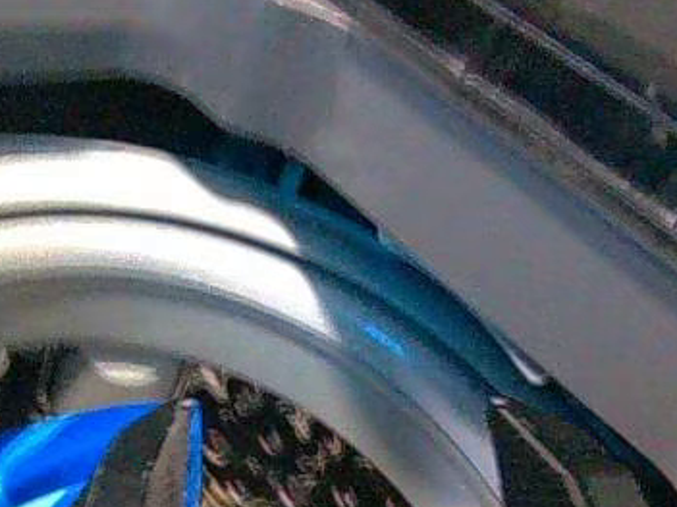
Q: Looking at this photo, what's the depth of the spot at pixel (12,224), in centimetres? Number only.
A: 33.7
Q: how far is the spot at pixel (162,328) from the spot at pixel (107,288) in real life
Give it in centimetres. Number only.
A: 4.1
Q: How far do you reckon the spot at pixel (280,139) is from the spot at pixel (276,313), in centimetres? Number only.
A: 8.9
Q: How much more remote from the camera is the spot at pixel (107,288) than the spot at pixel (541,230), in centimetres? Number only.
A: 10.2
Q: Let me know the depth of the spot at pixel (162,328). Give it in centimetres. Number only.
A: 40.1
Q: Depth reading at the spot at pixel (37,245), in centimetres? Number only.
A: 34.5
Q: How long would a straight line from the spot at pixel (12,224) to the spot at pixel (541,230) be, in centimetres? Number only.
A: 22.2
